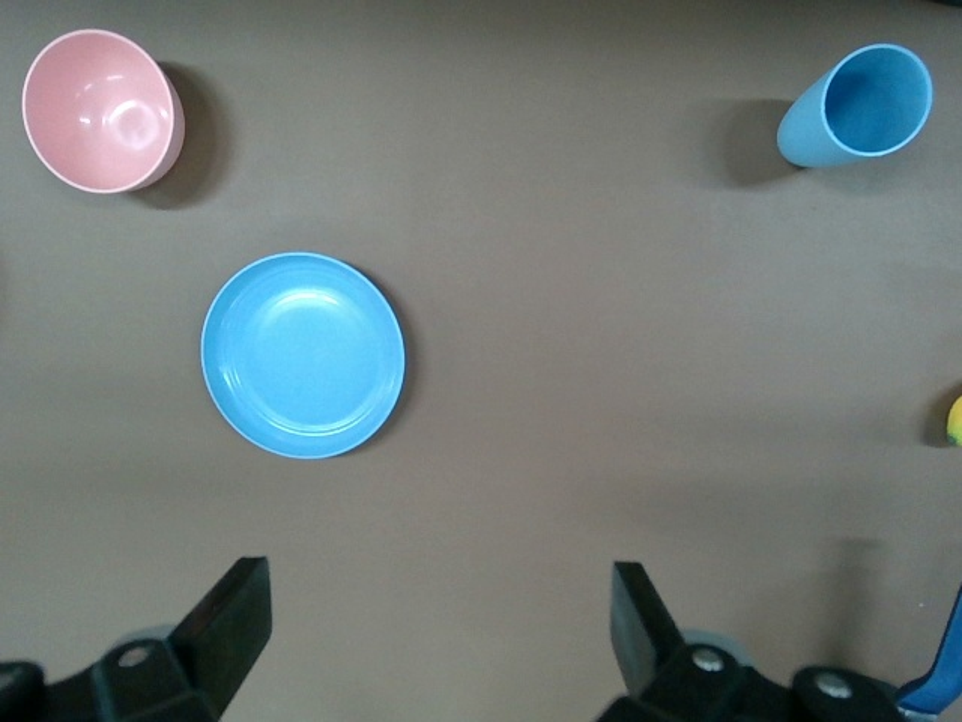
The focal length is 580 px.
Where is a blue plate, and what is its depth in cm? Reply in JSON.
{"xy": [302, 354], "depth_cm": 57.2}
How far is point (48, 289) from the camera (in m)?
0.582
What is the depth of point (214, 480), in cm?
60.1
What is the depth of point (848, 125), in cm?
49.8
